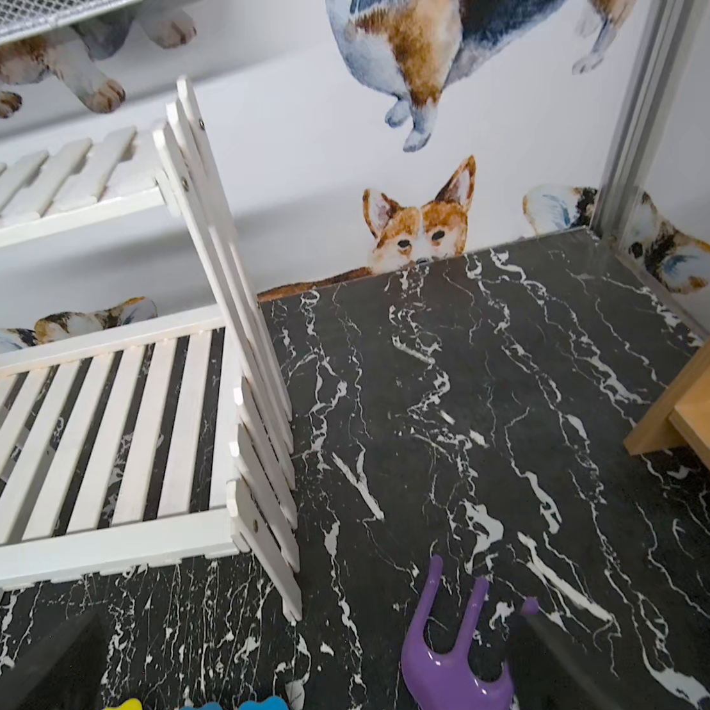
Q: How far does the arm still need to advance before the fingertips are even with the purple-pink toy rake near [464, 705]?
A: 3.9 inches.
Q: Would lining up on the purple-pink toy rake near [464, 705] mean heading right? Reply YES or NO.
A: YES.
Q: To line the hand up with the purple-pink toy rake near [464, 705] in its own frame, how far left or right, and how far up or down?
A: 3.9 inches right, then 7.9 inches down.
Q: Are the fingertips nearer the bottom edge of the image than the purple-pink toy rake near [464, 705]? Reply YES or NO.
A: NO.
